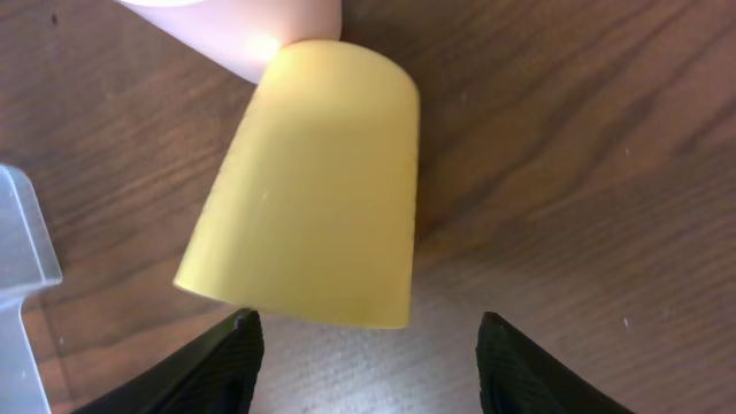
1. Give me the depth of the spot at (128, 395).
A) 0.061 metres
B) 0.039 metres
A
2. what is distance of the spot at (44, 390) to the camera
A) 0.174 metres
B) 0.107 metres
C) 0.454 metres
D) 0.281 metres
A
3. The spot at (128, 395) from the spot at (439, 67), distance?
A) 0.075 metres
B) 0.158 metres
B
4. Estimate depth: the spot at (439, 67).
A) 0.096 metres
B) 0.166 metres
B
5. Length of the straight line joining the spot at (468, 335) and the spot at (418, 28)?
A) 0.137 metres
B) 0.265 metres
A
